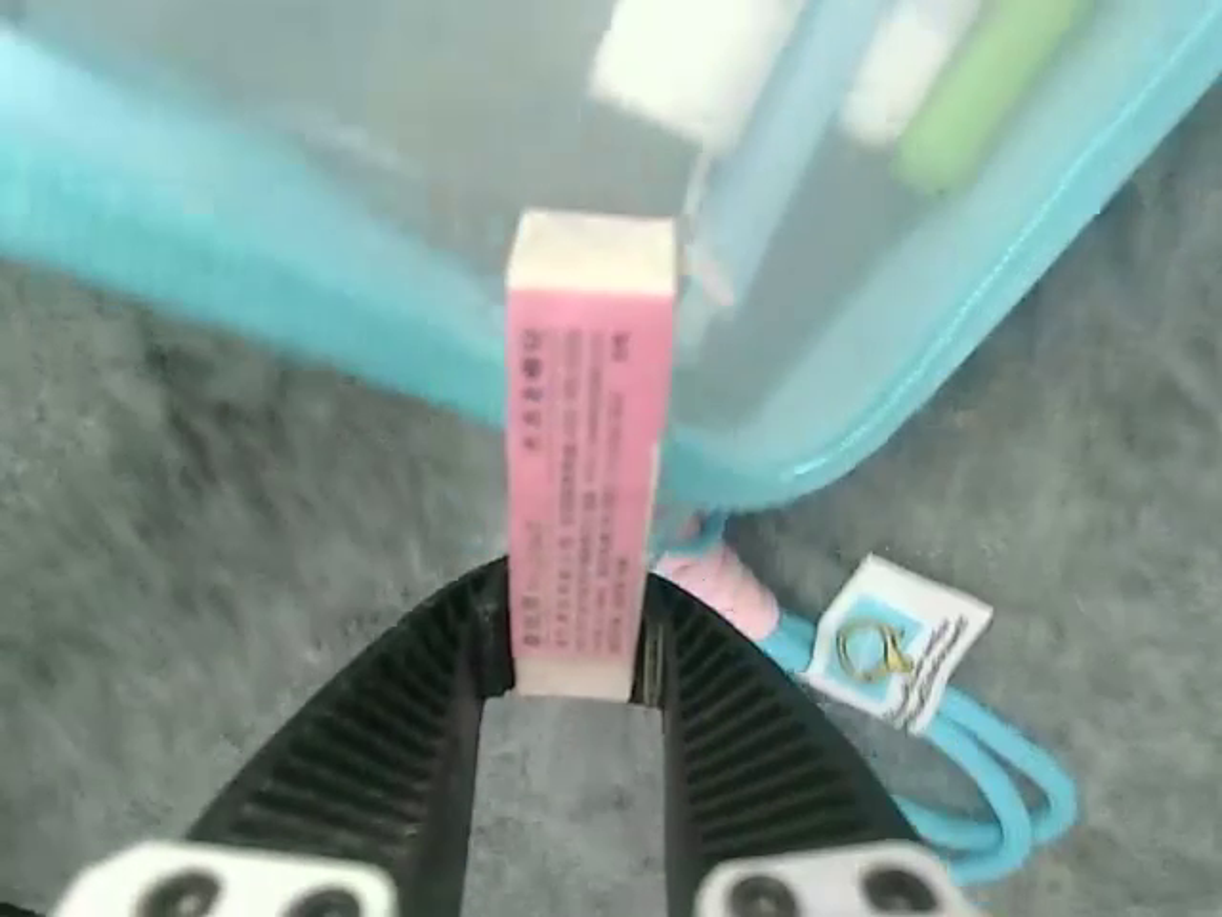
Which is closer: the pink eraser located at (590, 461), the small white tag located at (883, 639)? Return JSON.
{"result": "pink eraser"}
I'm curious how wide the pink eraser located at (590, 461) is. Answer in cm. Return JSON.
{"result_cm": 1.6}
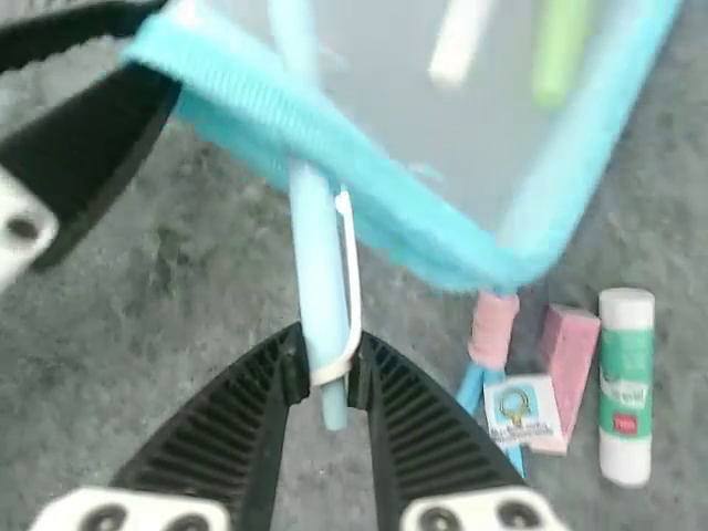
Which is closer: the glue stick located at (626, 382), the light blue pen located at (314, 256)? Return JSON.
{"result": "light blue pen"}
